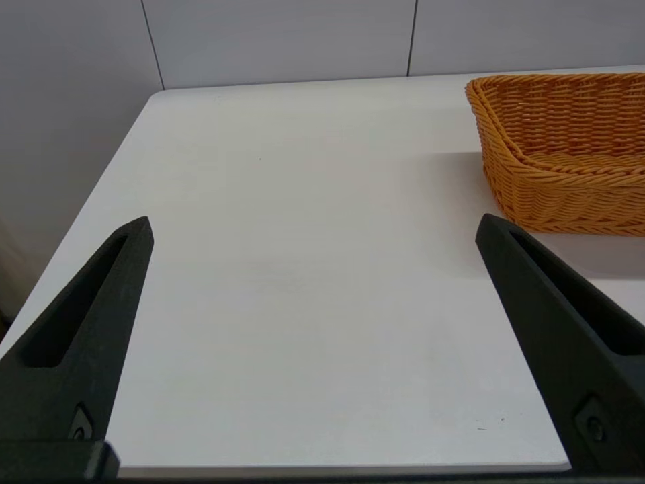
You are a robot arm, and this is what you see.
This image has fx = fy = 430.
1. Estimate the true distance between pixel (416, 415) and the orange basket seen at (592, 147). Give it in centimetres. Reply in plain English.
Estimated: 39.7 cm.
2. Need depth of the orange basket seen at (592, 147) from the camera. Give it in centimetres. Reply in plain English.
The orange basket seen at (592, 147) sits about 51.2 cm away.
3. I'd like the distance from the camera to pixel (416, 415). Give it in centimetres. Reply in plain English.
Depth: 28.8 cm.
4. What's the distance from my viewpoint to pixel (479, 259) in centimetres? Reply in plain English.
The depth is 40.1 cm.
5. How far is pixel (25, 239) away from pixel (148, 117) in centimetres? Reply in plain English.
Close to 49.5 cm.
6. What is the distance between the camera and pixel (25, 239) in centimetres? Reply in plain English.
Pixel (25, 239) sits about 88.0 cm away.
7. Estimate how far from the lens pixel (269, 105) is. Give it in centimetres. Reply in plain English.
64.6 cm from the camera.
